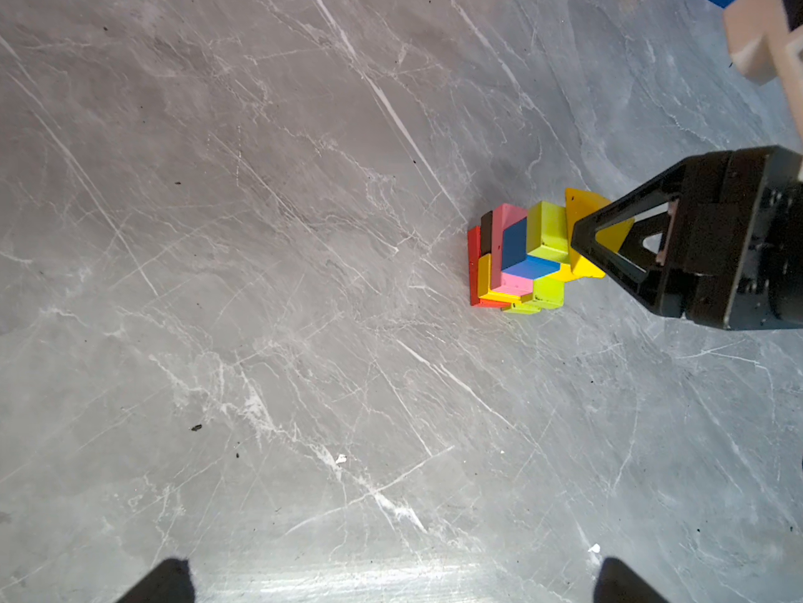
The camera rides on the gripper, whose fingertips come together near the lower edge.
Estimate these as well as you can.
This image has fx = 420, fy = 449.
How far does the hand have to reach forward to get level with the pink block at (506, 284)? Approx. 9.1 inches
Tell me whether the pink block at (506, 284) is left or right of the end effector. Right
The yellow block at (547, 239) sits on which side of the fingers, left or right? Right
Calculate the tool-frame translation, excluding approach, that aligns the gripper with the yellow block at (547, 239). 4.0 inches right / 0.9 inches up
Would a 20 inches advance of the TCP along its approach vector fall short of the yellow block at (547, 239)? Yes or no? No
